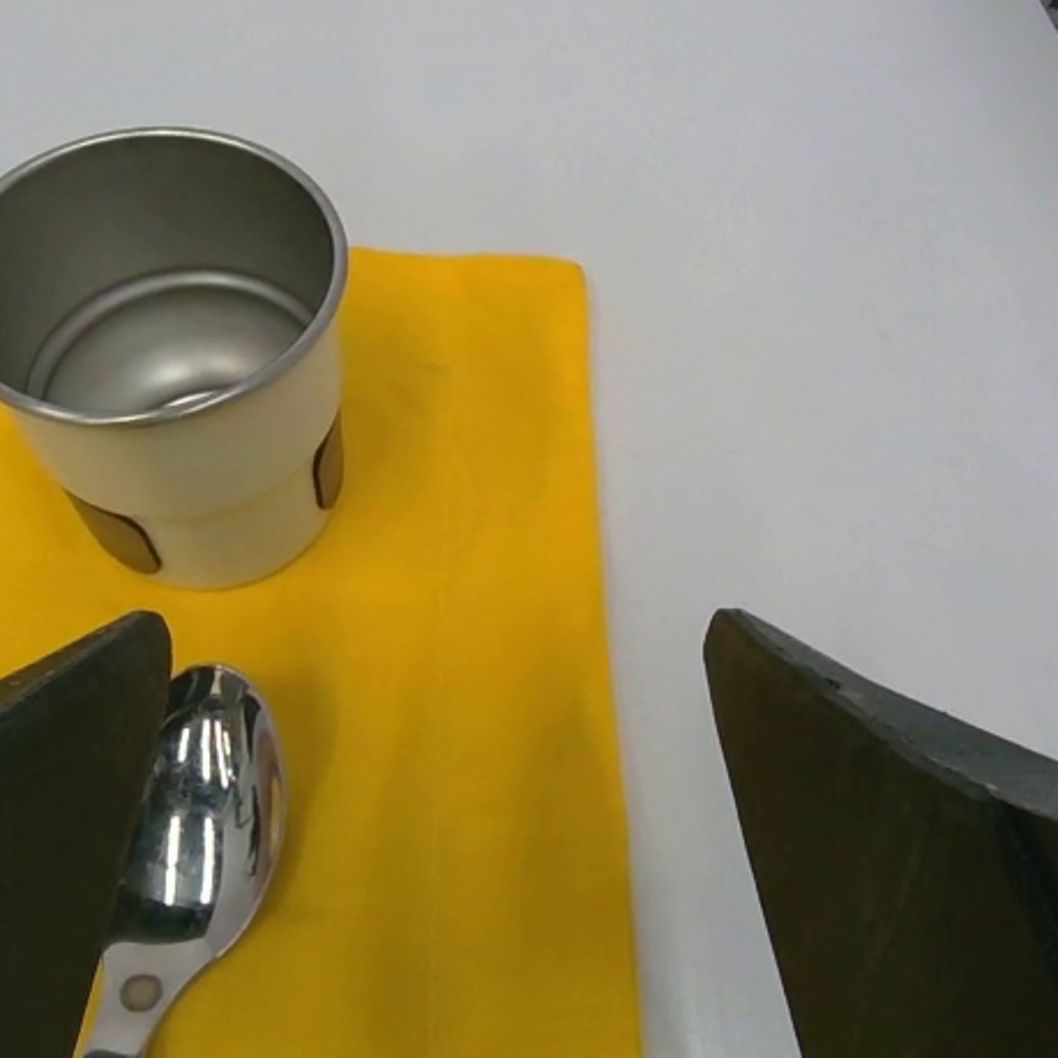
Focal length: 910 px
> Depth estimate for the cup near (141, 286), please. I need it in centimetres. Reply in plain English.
The camera sees the cup near (141, 286) at a depth of 21.6 cm.
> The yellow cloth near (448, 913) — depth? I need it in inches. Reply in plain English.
In camera coordinates, the yellow cloth near (448, 913) has a depth of 7.5 in.
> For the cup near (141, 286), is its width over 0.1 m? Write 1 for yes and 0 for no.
0
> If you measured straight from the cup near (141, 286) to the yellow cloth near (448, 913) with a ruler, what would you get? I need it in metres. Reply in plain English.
Going straight from the cup near (141, 286) to the yellow cloth near (448, 913) covers 0.160 m.
